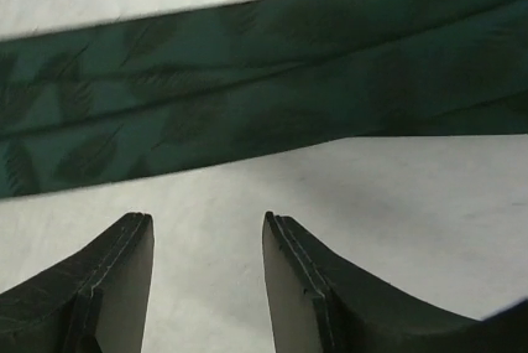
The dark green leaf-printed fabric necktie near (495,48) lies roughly thirteen centimetres from the fingertips.
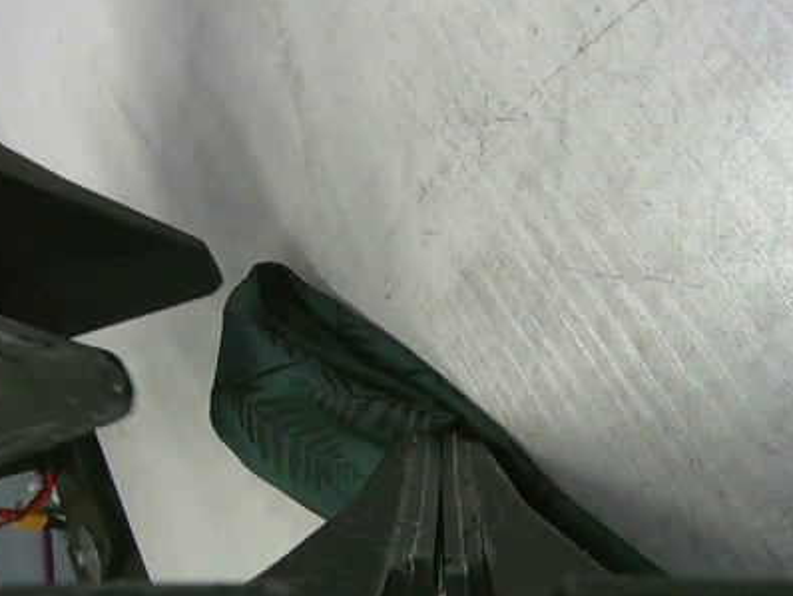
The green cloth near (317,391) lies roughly three centimetres from the fingertips.
